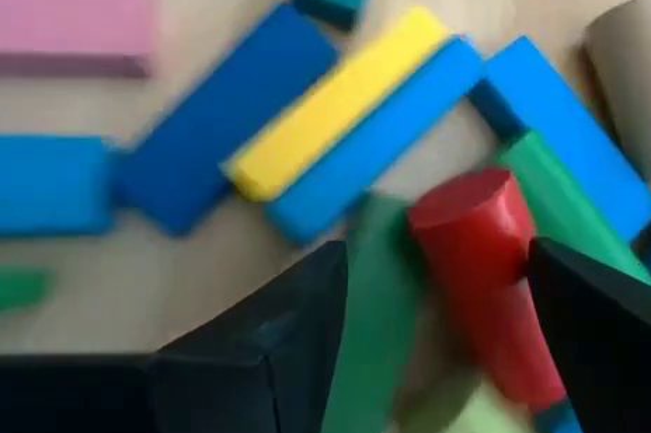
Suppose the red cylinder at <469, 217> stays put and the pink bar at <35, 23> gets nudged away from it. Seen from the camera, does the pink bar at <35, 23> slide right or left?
Left.
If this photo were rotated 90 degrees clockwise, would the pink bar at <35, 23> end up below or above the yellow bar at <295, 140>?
Above.
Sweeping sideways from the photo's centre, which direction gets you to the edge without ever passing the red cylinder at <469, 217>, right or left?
Left.
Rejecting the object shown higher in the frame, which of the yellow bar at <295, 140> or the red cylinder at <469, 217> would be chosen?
The red cylinder.
